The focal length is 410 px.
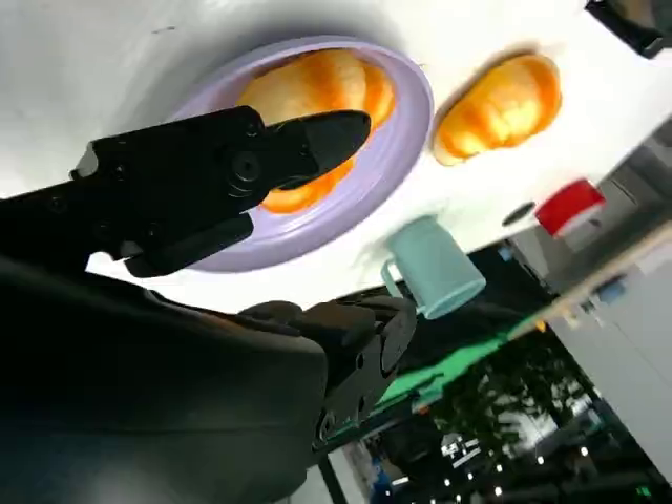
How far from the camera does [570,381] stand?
150.00 inches

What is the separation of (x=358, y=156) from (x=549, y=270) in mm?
1975

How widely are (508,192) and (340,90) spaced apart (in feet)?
1.303

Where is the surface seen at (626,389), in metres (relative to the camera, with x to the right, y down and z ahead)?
(1.517, 0.698, 2.130)

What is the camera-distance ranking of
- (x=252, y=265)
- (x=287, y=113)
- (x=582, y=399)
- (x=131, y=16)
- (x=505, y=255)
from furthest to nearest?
(x=582, y=399)
(x=505, y=255)
(x=252, y=265)
(x=287, y=113)
(x=131, y=16)

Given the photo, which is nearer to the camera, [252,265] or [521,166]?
[252,265]

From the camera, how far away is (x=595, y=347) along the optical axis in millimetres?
2190

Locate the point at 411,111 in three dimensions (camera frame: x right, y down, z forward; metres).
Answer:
(0.050, -0.096, 0.274)

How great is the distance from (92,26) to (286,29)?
8.4 cm

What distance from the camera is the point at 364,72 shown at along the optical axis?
0.213 metres

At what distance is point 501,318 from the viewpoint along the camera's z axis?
1.011m

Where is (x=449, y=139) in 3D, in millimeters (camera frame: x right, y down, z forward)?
(90, -93, 326)

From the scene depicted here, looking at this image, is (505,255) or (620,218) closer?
(505,255)

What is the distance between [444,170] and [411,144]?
115 millimetres

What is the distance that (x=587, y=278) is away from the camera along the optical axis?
1.755 m

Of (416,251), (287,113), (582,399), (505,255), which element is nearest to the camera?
(287,113)

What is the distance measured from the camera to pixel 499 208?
0.567 m

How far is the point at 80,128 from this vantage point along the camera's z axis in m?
0.192

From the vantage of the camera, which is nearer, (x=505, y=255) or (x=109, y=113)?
(x=109, y=113)

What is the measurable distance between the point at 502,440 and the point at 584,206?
4.016 metres

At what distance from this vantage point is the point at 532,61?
0.293 m

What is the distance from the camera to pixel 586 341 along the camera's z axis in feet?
7.295

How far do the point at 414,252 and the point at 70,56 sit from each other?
0.363m
